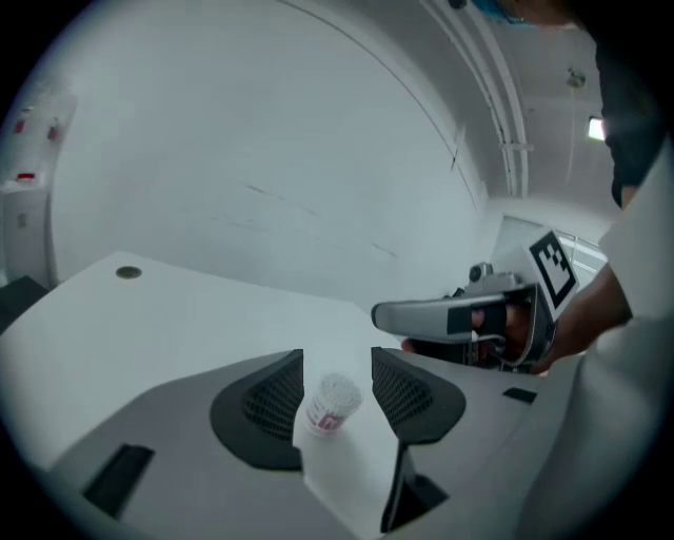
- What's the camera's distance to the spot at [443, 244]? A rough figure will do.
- 135 centimeters.
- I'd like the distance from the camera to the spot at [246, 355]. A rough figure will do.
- 24 centimeters.
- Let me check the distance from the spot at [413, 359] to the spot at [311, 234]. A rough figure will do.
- 72 centimeters.
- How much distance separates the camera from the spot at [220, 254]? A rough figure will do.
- 58 centimeters.
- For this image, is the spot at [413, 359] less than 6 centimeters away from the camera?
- No.
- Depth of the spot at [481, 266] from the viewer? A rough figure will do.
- 13 centimeters.
